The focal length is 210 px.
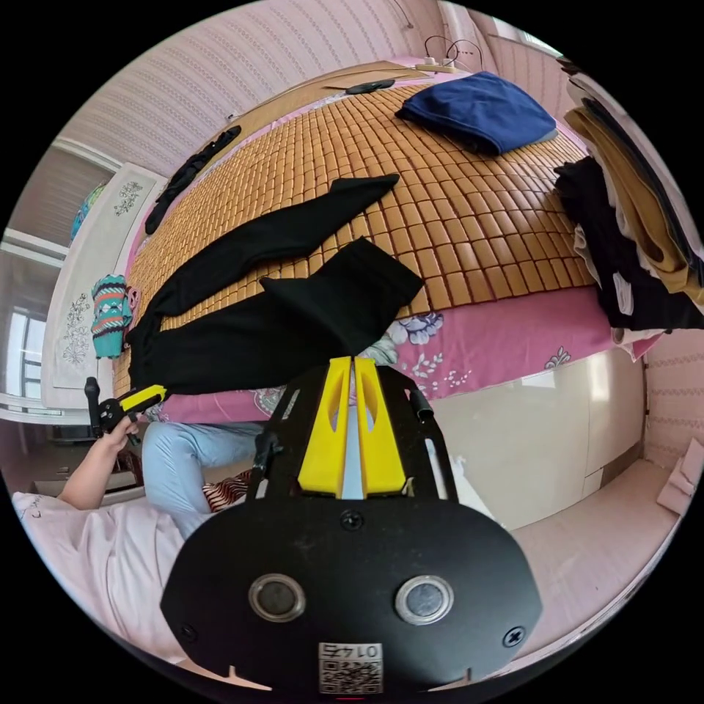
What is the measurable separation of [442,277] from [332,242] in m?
0.147

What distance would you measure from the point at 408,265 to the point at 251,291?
0.744ft

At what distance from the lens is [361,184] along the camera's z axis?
233 millimetres

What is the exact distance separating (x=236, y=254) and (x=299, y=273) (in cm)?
15.7

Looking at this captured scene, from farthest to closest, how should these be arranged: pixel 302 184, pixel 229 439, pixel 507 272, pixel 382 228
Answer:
pixel 229 439 → pixel 302 184 → pixel 382 228 → pixel 507 272

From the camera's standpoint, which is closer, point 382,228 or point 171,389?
point 382,228

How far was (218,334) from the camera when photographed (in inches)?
11.51

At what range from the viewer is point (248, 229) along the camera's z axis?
29.6 centimetres

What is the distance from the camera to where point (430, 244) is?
0.203 m

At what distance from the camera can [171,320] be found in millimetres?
374

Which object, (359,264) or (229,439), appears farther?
(229,439)

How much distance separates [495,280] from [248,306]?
0.318 meters

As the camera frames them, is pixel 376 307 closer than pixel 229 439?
Yes

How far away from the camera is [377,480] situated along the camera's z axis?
0.058 m

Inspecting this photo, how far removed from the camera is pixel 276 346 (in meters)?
0.250

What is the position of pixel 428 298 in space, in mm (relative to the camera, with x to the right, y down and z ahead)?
(79, -63, 201)

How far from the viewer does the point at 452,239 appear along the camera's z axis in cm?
19.5

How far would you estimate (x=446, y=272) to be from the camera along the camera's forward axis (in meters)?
0.196

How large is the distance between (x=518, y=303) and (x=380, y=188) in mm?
231

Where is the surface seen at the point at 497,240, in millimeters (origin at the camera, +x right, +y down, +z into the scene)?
(165, -134, 177)

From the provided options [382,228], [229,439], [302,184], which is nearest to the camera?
[382,228]

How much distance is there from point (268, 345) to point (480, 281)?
263 millimetres

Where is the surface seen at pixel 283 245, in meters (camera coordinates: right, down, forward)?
(-0.101, -0.165, 0.263)
